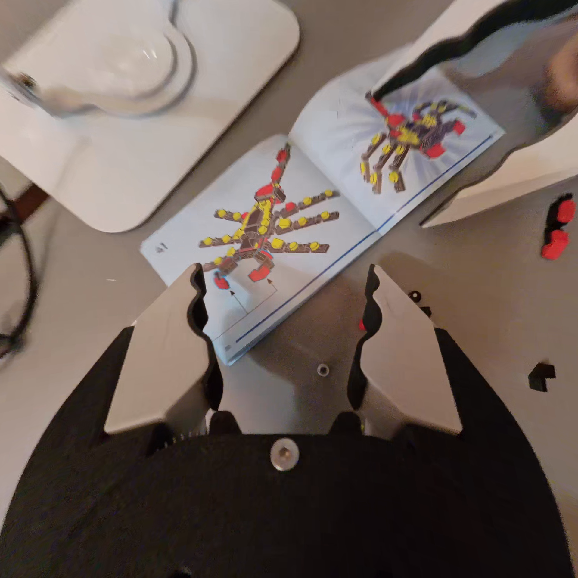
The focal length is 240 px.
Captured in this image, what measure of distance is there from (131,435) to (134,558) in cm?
2.4

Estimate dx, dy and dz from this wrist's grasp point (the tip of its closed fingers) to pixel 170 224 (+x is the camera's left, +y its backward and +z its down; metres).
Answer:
(0.083, -0.017, -0.030)

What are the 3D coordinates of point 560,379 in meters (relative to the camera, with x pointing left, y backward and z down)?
(-0.175, -0.156, 0.059)

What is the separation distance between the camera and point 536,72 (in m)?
0.187

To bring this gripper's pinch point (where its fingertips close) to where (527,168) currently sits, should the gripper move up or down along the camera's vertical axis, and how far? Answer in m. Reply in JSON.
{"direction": "up", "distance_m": 0.041}

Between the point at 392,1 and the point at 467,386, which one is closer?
the point at 467,386

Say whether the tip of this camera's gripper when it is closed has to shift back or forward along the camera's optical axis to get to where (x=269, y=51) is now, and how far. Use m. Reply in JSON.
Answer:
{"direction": "forward", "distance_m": 0.035}

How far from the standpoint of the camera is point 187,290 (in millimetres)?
106

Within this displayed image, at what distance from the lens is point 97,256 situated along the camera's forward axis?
6.71 inches

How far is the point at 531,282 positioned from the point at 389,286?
131 millimetres

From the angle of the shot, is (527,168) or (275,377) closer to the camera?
(527,168)

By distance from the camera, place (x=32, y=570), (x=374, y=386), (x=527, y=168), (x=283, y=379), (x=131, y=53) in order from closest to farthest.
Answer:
(x=32, y=570)
(x=374, y=386)
(x=527, y=168)
(x=283, y=379)
(x=131, y=53)

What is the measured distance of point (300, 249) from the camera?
0.517 ft

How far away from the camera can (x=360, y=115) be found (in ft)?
0.535

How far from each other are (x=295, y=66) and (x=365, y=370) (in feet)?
0.761

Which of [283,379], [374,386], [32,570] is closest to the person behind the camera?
[32,570]

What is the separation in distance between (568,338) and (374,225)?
0.147m

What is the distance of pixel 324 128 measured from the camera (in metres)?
0.164

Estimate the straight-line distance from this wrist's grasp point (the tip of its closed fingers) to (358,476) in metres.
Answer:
0.118

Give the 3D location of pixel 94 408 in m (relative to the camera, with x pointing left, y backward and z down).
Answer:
(0.050, -0.062, 0.030)

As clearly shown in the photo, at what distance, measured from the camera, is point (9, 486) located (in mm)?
150

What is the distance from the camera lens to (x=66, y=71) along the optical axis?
182 mm

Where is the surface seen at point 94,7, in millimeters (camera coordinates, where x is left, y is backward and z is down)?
(154, -191, -222)

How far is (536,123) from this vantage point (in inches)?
7.12

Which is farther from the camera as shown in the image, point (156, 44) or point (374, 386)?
point (156, 44)

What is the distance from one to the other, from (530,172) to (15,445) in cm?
32.6

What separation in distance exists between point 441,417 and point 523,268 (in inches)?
6.66
